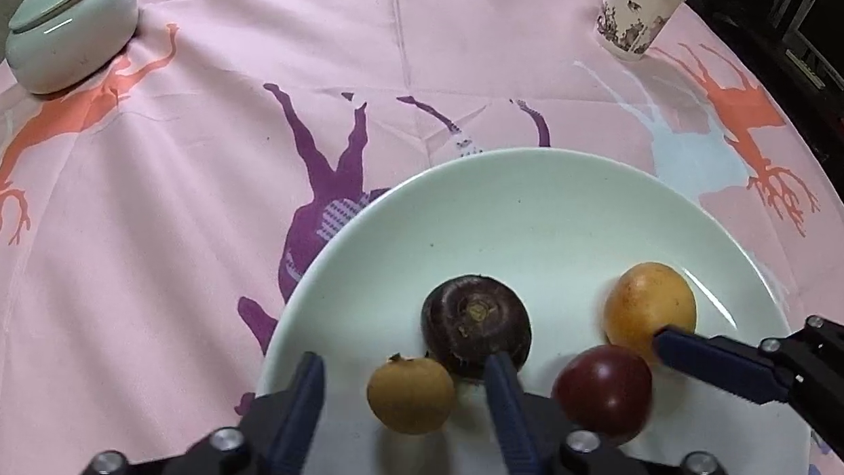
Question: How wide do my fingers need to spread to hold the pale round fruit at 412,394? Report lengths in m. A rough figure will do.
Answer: 0.03 m

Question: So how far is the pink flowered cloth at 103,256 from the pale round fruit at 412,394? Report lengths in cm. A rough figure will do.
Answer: 17 cm

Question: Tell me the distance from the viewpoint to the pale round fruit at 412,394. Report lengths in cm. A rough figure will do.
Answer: 13 cm

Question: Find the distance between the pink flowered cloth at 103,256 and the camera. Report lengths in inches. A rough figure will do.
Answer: 7 in

